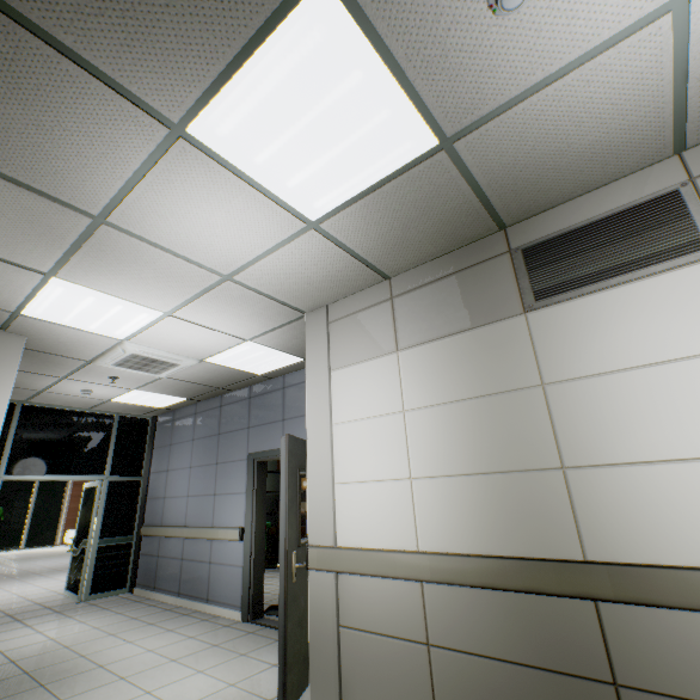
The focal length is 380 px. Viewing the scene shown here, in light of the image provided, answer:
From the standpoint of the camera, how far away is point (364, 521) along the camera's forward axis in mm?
2973

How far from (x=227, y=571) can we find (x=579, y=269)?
19.2ft

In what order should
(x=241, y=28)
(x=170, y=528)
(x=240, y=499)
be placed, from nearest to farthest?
(x=241, y=28)
(x=240, y=499)
(x=170, y=528)

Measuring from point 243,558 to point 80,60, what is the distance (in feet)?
18.8

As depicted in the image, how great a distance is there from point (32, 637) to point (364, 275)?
6172mm

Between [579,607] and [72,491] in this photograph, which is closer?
[579,607]

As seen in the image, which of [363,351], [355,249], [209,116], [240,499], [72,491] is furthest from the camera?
[72,491]

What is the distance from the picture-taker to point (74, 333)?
13.4 ft

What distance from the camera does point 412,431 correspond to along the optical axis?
9.55ft

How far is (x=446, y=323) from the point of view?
2.97 m

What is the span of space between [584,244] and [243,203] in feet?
7.22

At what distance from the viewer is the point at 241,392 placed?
6446 mm

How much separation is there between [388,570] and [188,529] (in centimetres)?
491

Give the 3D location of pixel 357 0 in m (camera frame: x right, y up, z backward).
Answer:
(0.03, 1.35, -1.46)

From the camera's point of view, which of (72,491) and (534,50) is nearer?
(534,50)

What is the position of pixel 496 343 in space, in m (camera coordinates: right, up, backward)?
(1.01, 0.05, -2.69)

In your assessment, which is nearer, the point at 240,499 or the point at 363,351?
the point at 363,351

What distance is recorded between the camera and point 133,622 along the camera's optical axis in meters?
5.22

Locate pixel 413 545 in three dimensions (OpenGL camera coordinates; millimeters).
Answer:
(440, -1359, -2692)

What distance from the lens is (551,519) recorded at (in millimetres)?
2238

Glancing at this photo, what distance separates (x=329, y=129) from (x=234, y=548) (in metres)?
5.68

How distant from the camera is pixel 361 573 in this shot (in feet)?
9.27

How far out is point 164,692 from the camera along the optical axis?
3279 millimetres
